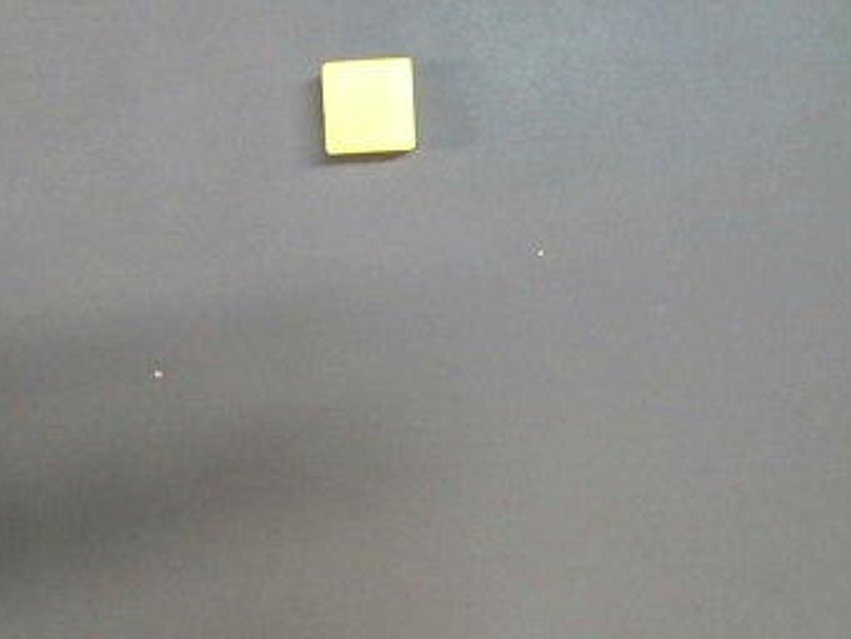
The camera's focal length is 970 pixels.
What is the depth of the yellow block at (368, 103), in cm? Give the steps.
Actual size ~ 5.0 cm
Opposite edges: (366, 61), (371, 154)
Apparent size = sqrt((371 - 366)**2 + (154 - 61)**2) = 93 px
Depth = focal length * actual size / apparent size = 970 * 5.0 / 93 = 52.2 cm
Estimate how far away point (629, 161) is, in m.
0.578
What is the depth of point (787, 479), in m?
0.606
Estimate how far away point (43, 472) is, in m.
0.618
